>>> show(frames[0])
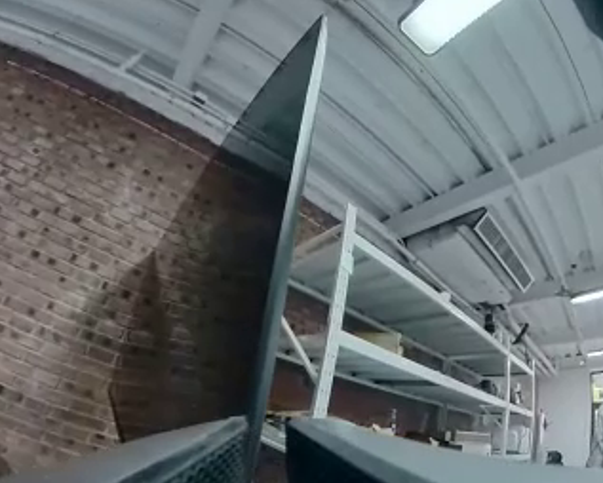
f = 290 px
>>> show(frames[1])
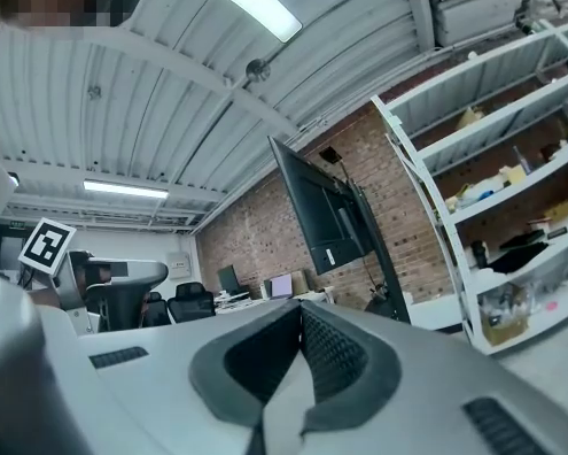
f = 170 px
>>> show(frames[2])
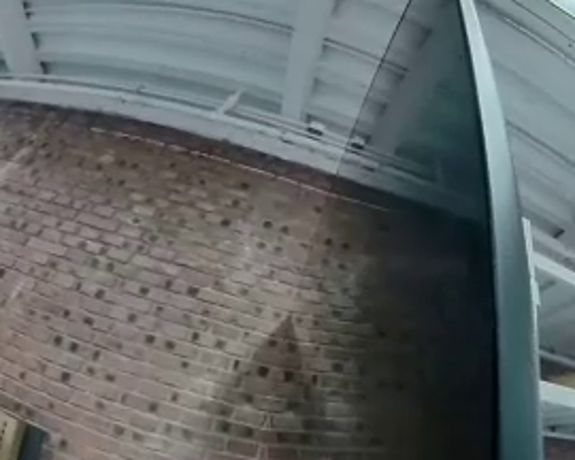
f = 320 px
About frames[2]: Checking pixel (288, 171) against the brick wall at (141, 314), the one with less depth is the brick wall at (141, 314).
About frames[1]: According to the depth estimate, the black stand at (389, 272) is 0.93 m from the camera.
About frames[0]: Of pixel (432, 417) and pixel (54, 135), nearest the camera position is pixel (54, 135).
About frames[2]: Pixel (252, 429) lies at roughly 1.06 m from the camera.
